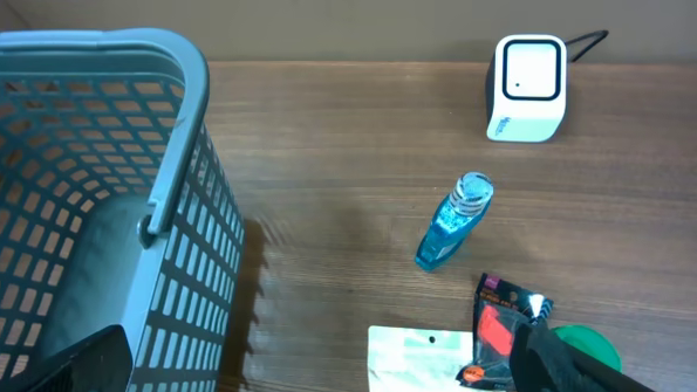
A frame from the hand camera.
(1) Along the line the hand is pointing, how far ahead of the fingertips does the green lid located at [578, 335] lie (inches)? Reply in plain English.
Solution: The forward distance from the fingertips along the approach axis to the green lid located at [578, 335] is 7.8 in.
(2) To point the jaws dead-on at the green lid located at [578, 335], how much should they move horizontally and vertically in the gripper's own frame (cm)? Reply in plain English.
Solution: The sideways and vertical offset from the gripper's axis to the green lid located at [578, 335] is 24.1 cm to the right and 18.9 cm down.
